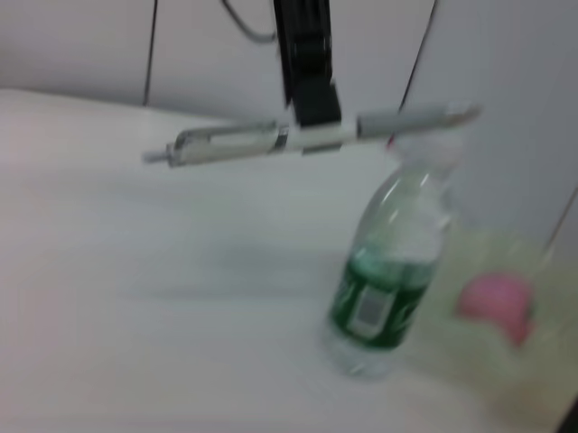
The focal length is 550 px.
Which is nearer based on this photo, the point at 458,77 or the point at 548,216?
the point at 548,216

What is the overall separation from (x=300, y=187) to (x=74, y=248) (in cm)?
31.1

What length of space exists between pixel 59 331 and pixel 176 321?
0.255ft

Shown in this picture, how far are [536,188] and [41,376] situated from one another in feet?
1.718

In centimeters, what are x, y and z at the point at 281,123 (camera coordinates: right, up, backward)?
(-2.3, 15.5, -89.6)

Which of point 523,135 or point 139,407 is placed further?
point 523,135

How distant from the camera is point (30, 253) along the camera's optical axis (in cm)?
42.8

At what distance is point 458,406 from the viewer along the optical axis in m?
0.397

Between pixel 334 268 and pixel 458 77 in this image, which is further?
pixel 458 77

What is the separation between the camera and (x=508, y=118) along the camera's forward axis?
67.0 cm

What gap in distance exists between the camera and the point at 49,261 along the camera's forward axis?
1.392ft

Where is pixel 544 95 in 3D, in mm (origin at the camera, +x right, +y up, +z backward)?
(278, 137, -617)

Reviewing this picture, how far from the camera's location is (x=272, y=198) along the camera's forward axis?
2.097 feet

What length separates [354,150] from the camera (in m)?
0.888

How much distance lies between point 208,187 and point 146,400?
32.7 cm

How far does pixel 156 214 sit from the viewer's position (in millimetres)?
535

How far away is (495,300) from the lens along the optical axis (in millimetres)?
446
